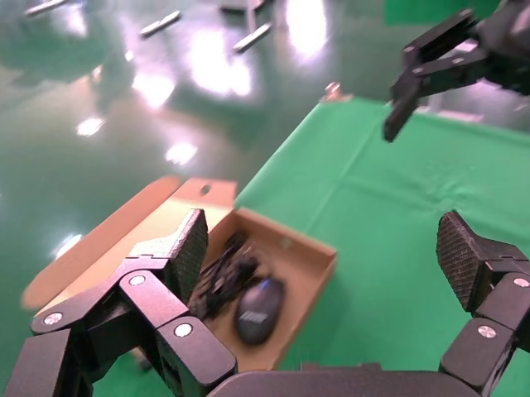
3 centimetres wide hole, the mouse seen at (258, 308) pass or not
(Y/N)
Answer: N
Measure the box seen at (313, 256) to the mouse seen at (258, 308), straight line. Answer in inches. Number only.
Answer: 4.6
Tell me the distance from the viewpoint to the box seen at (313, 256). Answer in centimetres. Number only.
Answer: 54.7
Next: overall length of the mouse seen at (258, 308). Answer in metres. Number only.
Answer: 0.094
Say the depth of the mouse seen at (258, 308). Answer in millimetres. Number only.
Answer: 481
